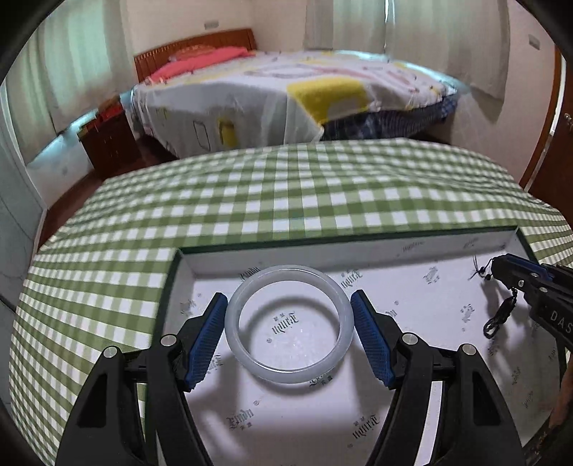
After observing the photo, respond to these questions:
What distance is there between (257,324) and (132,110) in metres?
2.293

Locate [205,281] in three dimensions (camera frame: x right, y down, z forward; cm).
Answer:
(-6.5, 3.8, 16.5)

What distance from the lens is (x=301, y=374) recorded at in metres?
0.092

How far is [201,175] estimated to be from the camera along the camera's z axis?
27.1cm

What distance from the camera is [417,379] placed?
0.155 feet

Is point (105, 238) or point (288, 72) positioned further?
point (288, 72)

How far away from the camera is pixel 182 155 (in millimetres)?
922

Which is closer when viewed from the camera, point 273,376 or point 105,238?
point 273,376

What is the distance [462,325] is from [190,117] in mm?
821

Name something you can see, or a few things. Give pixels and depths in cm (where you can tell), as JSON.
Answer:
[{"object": "shallow white-lined box", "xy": [359, 252], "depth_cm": 15.2}, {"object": "green-and-white checked cloth", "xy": [286, 186], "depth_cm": 24.0}, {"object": "dark wooden nightstand", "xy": [111, 139]}, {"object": "dark cord", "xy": [500, 315]}, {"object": "bed", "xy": [286, 93], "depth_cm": 32.1}, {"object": "pale translucent bangle", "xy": [290, 324]}]

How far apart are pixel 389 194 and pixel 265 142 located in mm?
292

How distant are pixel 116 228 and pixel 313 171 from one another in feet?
0.874

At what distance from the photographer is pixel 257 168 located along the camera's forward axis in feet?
0.897

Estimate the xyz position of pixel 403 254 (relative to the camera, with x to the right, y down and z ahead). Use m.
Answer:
(0.092, 0.016, 0.155)

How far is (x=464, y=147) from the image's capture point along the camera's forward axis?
110.6 cm

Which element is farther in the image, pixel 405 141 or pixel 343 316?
pixel 405 141

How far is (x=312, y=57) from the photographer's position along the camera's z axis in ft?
3.026

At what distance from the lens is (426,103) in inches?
27.07
